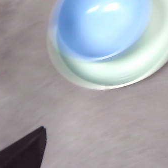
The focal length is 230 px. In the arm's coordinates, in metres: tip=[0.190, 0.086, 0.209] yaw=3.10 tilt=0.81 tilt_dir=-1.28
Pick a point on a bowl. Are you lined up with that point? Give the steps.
Bowl: at (103, 15)
Spot straight below the gripper: (156, 154)
Offset right in the picture ≈ -0.072 m
Offset up in the picture ≈ 0.224 m
Picture right, in the arm's axes = (cos(yaw), sin(yaw)) = (cos(3.10), sin(3.10)) = (-0.999, 0.042)
Picture up, in the arm's axes = (-sin(yaw), cos(yaw)) = (-0.042, -0.999)
Move = offset right * picture right + offset up * picture up = -0.072 * (-0.999, 0.042) + 0.224 * (-0.042, -0.999) = (0.063, -0.227) m
Target = tip + move = (0.190, 0.086) + (0.063, -0.227) = (0.253, -0.141) m
Length of the move = sqrt(0.063^2 + (-0.227)^2) = 0.236 m
Lined up (within 0.02 m)? 0.236 >= 0.02, so no
